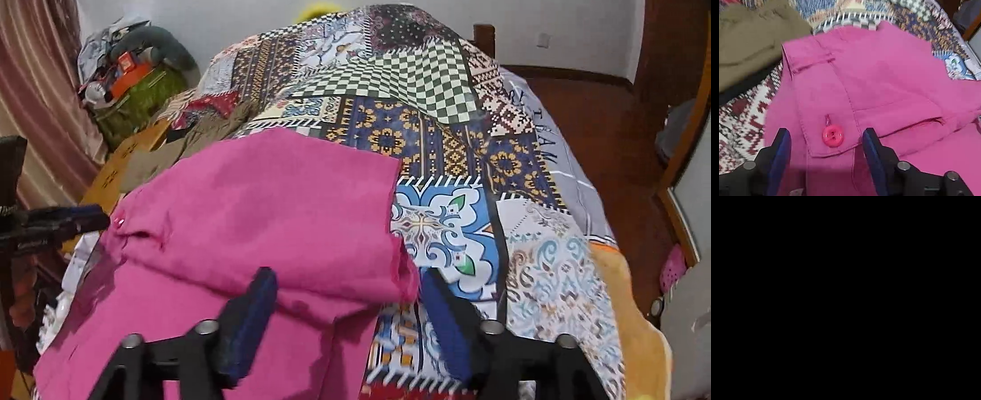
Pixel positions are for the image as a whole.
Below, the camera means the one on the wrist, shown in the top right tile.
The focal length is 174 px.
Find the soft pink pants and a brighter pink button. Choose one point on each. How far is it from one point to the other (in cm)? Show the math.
Soft pink pants: pixel (882, 91), depth ≈ 14.2 cm
Brighter pink button: pixel (832, 136), depth ≈ 11.8 cm
Difference in the image plane ≈ 5.3 cm
Depth difference = 14.2 - 11.8 = 2.4 cm
Distance = √(difference in the image plane² + depth difference²) = √(5.3² + 2.4²) = 5.8 cm
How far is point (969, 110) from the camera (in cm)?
14.9
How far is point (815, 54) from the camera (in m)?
0.185
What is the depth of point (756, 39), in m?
0.266
